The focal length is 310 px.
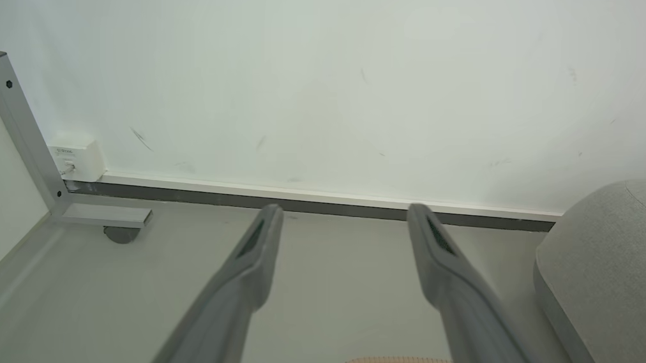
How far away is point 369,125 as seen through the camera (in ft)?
2.264

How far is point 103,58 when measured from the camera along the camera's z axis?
619mm

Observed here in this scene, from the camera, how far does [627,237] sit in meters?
0.441

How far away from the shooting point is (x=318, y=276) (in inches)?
26.56

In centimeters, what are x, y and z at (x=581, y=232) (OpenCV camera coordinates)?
(45.9, 9.0, 51.9)

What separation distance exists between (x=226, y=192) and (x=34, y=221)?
37.0cm

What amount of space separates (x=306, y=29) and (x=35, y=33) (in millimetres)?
515

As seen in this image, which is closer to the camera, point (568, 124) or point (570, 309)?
point (570, 309)

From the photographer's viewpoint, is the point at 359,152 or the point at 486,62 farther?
the point at 359,152

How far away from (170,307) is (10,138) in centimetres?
39.9

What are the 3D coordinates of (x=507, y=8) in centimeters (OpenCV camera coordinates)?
(33.7, -31.7, 54.9)

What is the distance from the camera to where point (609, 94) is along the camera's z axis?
63.0 centimetres

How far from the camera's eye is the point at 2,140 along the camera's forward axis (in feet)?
1.702

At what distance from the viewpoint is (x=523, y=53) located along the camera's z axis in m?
0.591

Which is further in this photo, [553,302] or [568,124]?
[568,124]

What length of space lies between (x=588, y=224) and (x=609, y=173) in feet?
1.250

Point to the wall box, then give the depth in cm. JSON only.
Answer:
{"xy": [77, 159], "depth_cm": 70.0}

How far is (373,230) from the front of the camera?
807 mm
